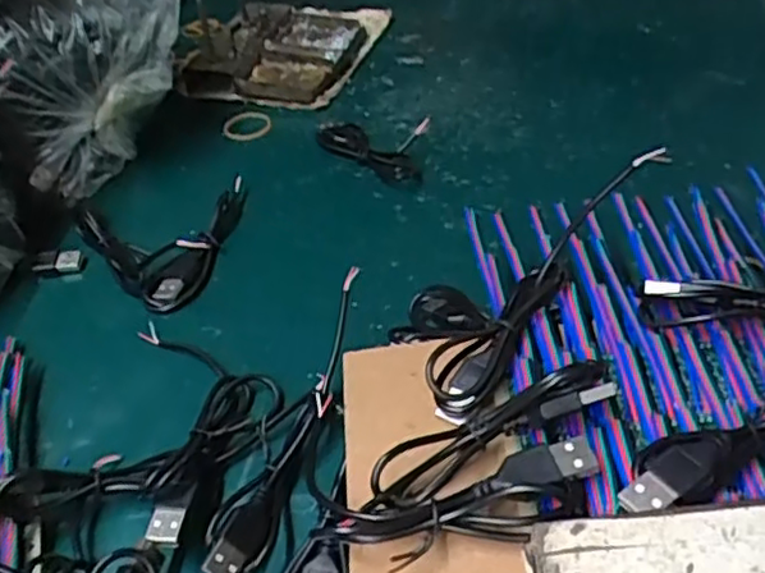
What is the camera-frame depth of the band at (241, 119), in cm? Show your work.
Edge pixels: (222, 132), (271, 121)
Physical size across the view ≈ 3.4 cm
Size in the image = √((271 - 222)² + (132 - 121)²) = 50 px
Focal length ≈ 780 px
Distance from the camera = focal length · physical size / size in the image = 780 · 3.4 / 50 = 53.0 cm
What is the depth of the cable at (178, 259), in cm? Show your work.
Edge pixels: (77, 227), (247, 194)
Physical size across the view ≈ 9.4 cm
Size in the image = √((247 - 77)² + (227 - 194)²) = 173 px
Distance from the camera = focal length · physical size / size in the image = 780 · 9.4 / 173 = 42.4 cm
